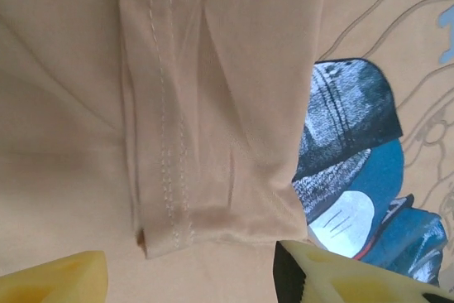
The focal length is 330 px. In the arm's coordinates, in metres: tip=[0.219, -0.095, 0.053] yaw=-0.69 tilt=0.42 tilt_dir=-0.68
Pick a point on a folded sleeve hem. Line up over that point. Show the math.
Folded sleeve hem: at (164, 219)
Going straight down, the gripper lands at: (146, 185)
Gap right in the picture ≈ 0.007 m
Gap up in the picture ≈ -0.019 m
Picture right, in the arm's axes = (cos(yaw), sin(yaw)) = (cos(-0.69), sin(-0.69)) = (0.771, -0.637)
Picture up, in the arm's axes = (-sin(yaw), cos(yaw)) = (0.637, 0.771)
Move = gap right × picture right + gap up × picture up = 0.007 × (0.771, -0.637) + (-0.019) × (0.637, 0.771) = (-0.007, -0.019) m
New position = tip + move = (0.219, -0.095) + (-0.007, -0.019) = (0.212, -0.114) m
Distance to move = √((-0.007)² + (-0.019)²) = 0.02025 m
Already lined up (within 0.02 m)? 0.02025 ≥ 0.02, so no
